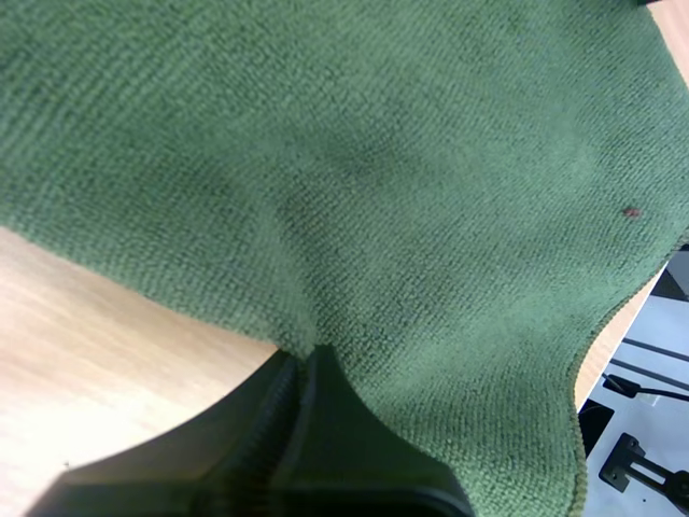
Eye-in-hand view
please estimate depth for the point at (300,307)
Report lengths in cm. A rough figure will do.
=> 12 centimetres
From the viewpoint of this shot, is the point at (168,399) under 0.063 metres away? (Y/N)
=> N
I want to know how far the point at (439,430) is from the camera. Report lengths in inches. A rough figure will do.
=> 6 inches
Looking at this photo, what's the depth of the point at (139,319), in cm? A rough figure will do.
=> 12 centimetres
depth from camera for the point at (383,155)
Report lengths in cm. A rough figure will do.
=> 13 centimetres
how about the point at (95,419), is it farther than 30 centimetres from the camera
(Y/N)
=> N
